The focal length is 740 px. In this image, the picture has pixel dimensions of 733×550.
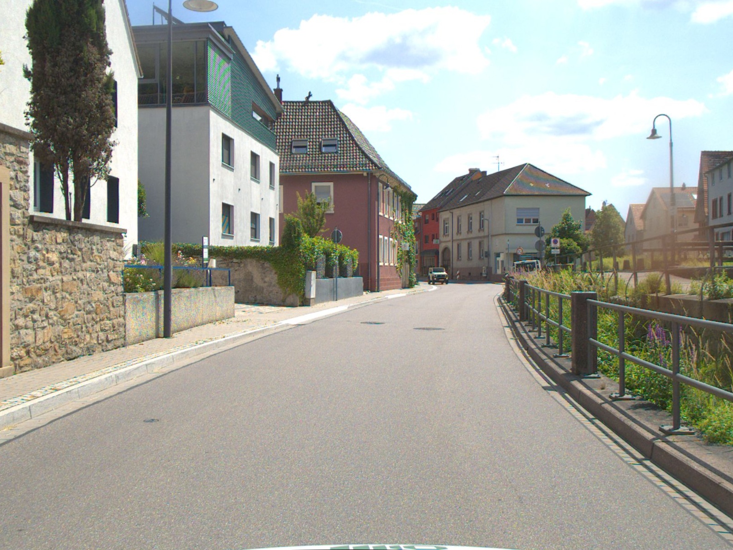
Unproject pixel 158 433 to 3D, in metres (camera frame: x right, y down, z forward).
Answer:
(-1.87, 1.35, 6.61)

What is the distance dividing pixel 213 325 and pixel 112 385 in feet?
25.1

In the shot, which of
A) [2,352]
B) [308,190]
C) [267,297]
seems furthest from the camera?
[308,190]

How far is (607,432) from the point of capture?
7222 millimetres

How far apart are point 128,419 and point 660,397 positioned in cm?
555

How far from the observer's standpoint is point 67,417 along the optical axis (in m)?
7.20

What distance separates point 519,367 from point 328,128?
39736 mm

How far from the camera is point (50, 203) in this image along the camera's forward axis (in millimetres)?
15734

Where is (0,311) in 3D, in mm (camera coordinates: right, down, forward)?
(-4367, 417, 8730)

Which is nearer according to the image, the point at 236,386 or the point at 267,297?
the point at 236,386

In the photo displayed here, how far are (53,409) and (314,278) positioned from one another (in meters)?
21.0

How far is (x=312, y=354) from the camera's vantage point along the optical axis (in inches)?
501

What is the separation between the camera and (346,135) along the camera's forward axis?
161ft

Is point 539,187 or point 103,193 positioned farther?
point 539,187

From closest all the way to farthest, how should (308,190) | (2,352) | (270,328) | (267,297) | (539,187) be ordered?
(2,352)
(270,328)
(267,297)
(308,190)
(539,187)

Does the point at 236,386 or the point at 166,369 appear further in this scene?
the point at 166,369

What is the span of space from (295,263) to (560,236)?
122 ft

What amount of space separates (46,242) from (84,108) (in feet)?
8.57

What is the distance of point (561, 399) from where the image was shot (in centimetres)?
890

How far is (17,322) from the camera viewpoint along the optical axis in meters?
9.05

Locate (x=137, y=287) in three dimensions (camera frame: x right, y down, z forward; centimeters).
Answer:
(-430, 21, 1379)

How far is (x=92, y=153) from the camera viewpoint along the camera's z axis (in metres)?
11.8

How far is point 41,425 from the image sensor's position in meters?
6.88
